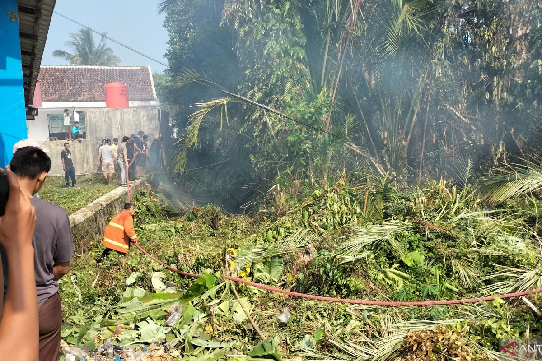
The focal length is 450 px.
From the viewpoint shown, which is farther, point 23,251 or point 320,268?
point 320,268

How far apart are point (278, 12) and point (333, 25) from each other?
4.41ft

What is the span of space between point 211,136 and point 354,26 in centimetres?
537

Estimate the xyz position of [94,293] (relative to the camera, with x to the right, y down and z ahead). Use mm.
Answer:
(-2272, 1448, 5801)

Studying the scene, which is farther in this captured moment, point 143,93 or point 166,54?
point 143,93

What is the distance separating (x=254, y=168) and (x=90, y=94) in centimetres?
2390

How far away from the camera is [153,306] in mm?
5164

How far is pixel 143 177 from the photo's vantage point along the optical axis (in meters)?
14.2

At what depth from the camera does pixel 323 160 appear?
31.2 ft

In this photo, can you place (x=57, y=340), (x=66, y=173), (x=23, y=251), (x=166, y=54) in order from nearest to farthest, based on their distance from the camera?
(x=23, y=251), (x=57, y=340), (x=66, y=173), (x=166, y=54)

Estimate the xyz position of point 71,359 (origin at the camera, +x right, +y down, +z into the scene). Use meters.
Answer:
(-1.71, 1.54, 3.87)

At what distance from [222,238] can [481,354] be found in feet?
18.0

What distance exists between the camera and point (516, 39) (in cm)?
875

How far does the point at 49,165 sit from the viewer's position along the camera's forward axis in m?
2.60

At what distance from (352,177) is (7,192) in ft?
25.4

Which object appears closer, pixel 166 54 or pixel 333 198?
pixel 333 198

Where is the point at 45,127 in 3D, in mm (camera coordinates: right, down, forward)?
(-12311, -2896, 24641)

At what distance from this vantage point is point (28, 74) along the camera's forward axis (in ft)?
29.5

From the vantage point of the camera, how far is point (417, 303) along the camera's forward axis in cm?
444

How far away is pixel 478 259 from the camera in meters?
5.06

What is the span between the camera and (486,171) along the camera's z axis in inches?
350

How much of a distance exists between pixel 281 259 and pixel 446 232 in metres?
2.07

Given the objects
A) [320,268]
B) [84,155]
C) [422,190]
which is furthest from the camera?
[84,155]
